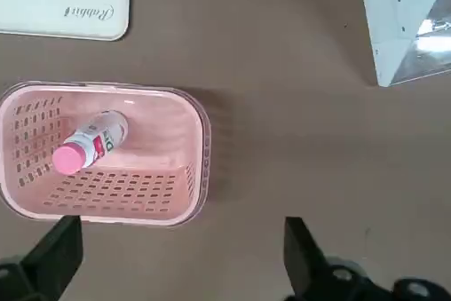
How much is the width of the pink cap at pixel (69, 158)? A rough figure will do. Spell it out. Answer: four centimetres
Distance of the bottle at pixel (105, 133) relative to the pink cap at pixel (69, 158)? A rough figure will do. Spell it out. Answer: nine centimetres
